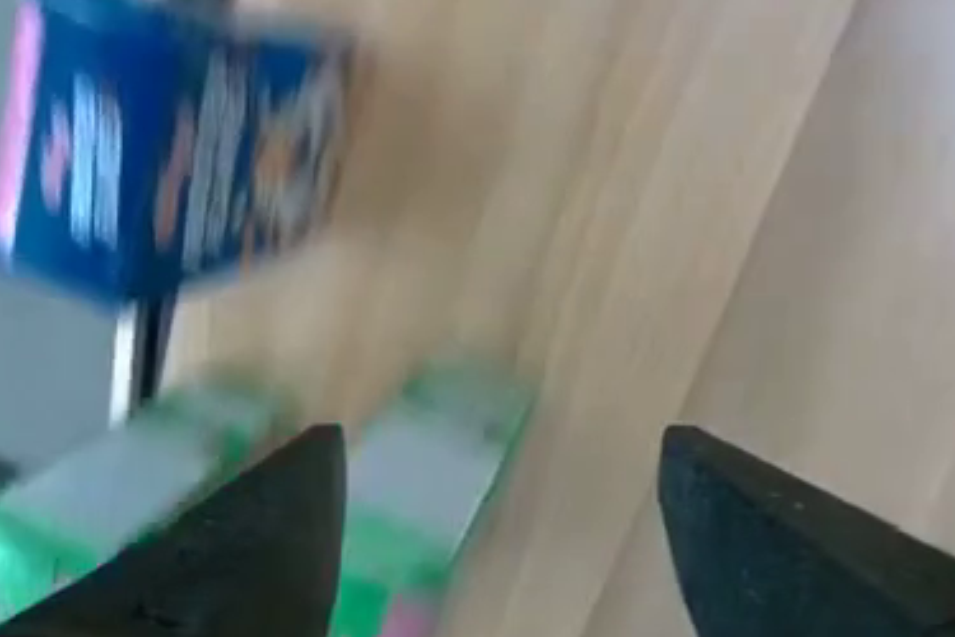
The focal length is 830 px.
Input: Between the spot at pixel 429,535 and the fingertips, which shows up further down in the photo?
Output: The spot at pixel 429,535 is further down in the photo.
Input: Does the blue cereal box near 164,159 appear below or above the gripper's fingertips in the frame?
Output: In the frame, the blue cereal box near 164,159 is above the gripper's fingertips.
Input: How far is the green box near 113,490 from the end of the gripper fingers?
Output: Something like 17.2 cm.
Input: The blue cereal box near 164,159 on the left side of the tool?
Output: yes
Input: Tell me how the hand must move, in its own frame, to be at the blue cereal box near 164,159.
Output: The gripper should go 7.1 cm to the left, 2.5 cm up and 9.2 cm forward.
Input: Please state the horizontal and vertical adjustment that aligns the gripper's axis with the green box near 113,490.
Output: The sideways and vertical offset from the gripper's axis to the green box near 113,490 is 10.4 cm to the left and 7.6 cm down.
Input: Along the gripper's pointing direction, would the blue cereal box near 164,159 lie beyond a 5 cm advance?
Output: yes
